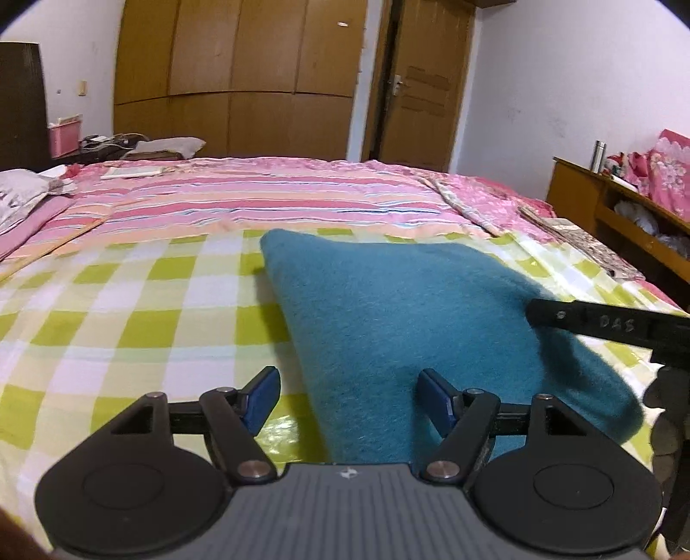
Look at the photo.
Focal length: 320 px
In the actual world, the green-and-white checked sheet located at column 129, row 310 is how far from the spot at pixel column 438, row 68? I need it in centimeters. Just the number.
298.5
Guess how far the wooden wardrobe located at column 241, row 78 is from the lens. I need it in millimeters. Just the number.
1600
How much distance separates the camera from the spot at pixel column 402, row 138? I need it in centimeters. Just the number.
249.7
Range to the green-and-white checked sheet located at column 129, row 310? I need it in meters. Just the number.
0.265
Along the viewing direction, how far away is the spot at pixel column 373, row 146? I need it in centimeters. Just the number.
260.6
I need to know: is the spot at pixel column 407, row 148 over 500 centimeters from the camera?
no
